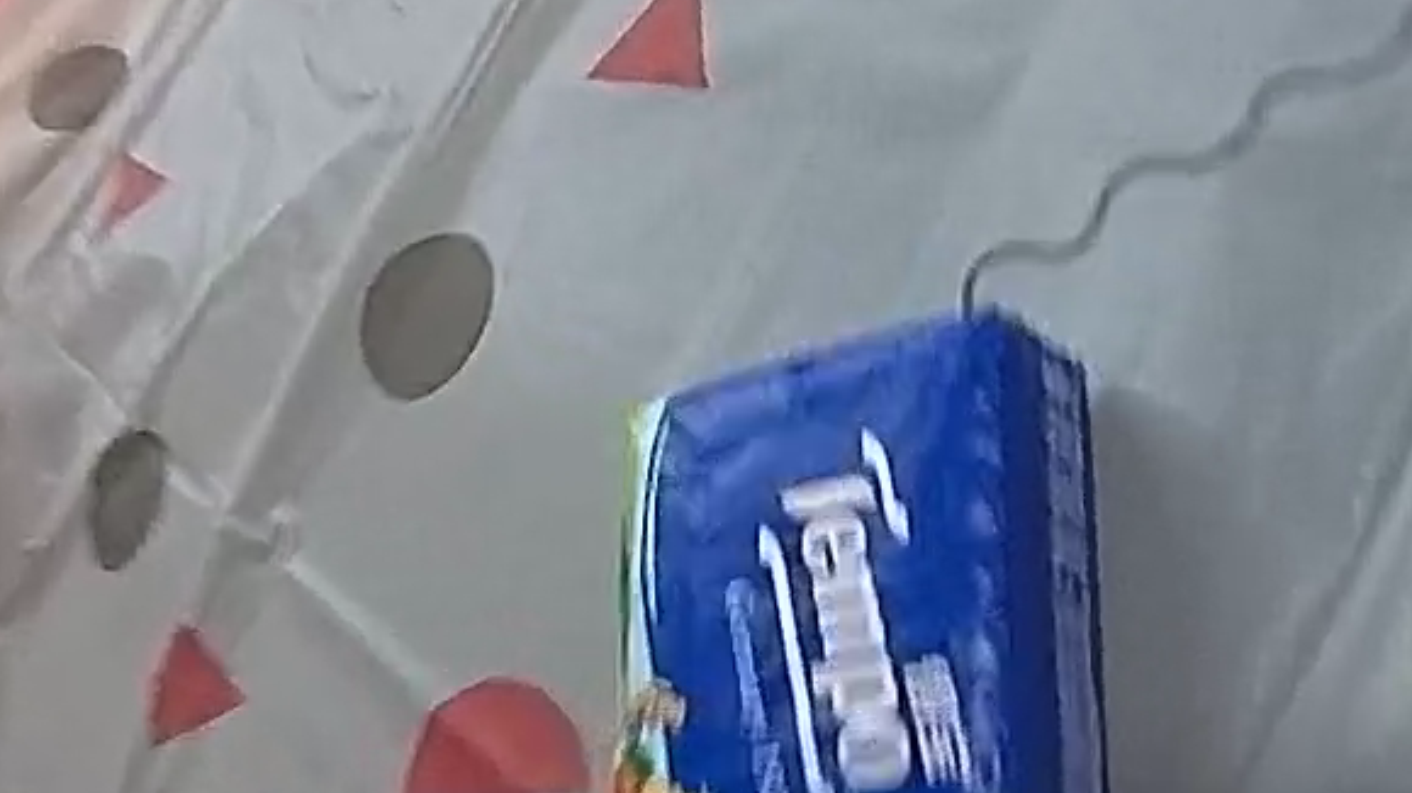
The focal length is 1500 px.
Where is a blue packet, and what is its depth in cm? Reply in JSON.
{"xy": [855, 791], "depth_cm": 14.1}
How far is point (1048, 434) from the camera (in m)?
0.156
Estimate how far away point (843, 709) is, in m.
0.144
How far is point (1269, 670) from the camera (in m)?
0.156
